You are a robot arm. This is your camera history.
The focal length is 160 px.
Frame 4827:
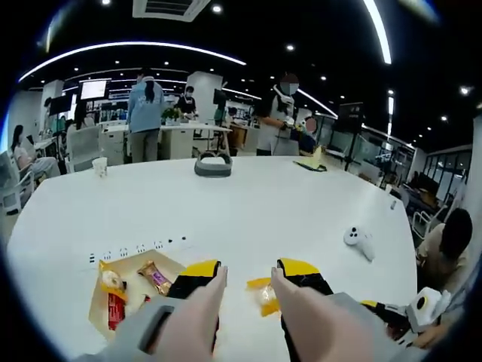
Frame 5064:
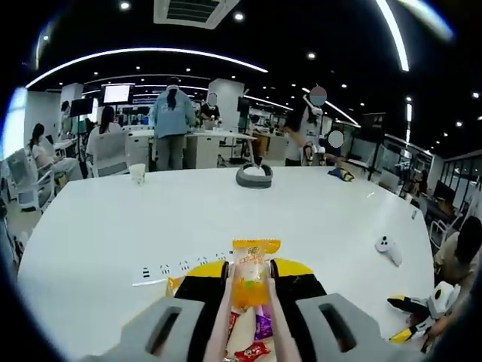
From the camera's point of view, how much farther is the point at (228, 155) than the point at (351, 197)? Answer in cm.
That's about 327.2 centimeters.

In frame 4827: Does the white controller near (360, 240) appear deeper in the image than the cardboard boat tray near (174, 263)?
yes

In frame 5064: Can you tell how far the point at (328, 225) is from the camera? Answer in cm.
Around 49.3 centimeters.

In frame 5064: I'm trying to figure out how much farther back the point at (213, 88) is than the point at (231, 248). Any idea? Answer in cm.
By about 435.8 centimeters.

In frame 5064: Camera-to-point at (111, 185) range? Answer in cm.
Somewhere near 50.8 centimeters.

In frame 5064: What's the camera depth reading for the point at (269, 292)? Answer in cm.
That's 6.8 centimeters.

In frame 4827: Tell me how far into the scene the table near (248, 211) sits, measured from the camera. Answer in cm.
48.4 centimeters or so.

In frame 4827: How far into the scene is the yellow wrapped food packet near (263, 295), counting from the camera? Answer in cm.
I'd say 22.1 centimeters.

